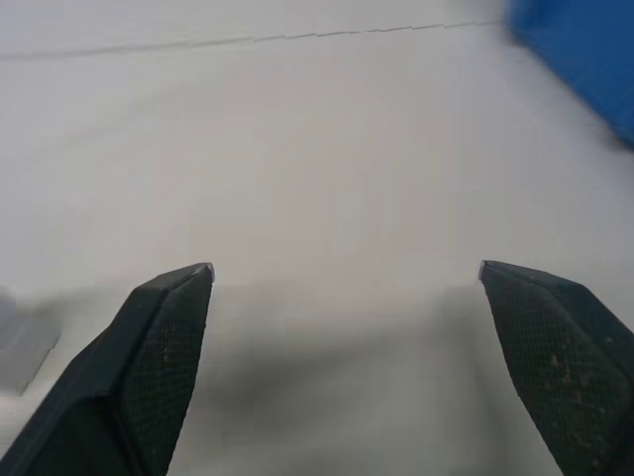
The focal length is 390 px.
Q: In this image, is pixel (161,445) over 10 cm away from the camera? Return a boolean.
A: False
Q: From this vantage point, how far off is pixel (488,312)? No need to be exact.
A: About 11 cm
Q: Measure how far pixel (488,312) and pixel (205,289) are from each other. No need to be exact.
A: About 8 cm
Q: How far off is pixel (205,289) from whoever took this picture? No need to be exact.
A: About 9 cm
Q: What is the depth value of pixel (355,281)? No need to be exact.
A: About 13 cm
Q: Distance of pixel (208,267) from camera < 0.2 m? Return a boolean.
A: True
